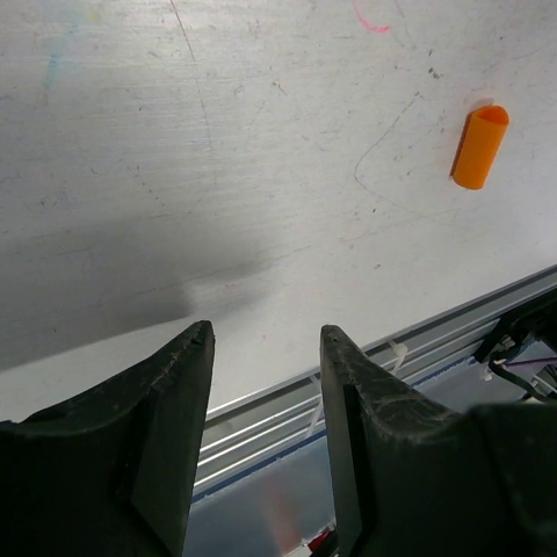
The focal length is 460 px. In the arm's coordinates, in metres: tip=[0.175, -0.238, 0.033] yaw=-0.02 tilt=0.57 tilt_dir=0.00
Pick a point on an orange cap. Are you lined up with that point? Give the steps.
Orange cap: pixel (482, 146)
Going straight down, the gripper lands at: (233, 291)
Gap right in the picture ≈ 0.100 m
Gap up in the picture ≈ 0.029 m
Picture right, in the arm's axes = (cos(yaw), sin(yaw)) = (cos(-0.02), sin(-0.02)) = (1.000, -0.020)
Picture up, in the arm's axes = (-sin(yaw), cos(yaw)) = (0.020, 1.000)
Move = gap right × picture right + gap up × picture up = 0.100 × (1.000, -0.020) + 0.029 × (0.020, 1.000) = (0.101, 0.027) m
New position = tip + move = (0.175, -0.238) + (0.101, 0.027) = (0.276, -0.211) m
Distance to move = √(0.101² + 0.027²) = 0.105 m
Lined up (within 0.02 m)? 0.105 ≥ 0.02, so no
